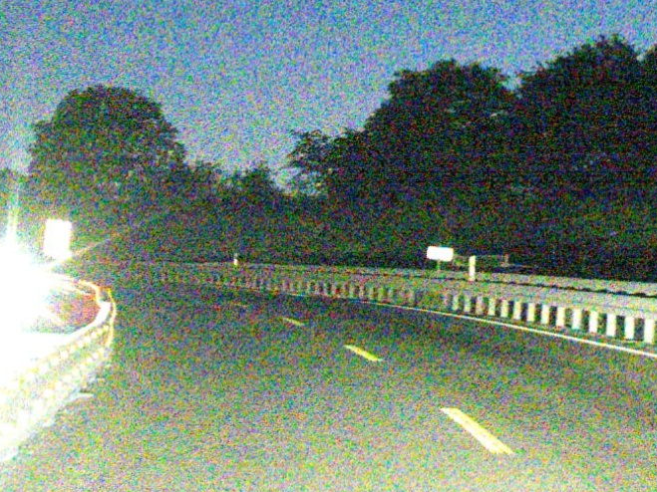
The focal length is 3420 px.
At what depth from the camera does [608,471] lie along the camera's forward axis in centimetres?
2149

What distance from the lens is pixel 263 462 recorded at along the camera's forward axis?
22034 mm

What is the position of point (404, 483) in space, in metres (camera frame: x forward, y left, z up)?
(20.34, -0.45, -1.41)

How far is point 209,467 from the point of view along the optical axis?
71.5ft

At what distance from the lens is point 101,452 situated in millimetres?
22882

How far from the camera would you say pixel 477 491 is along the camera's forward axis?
20.0m

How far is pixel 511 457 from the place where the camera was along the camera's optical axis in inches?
905

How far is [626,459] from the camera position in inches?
903

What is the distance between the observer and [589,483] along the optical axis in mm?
20499

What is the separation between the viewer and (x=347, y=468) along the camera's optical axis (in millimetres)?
21666
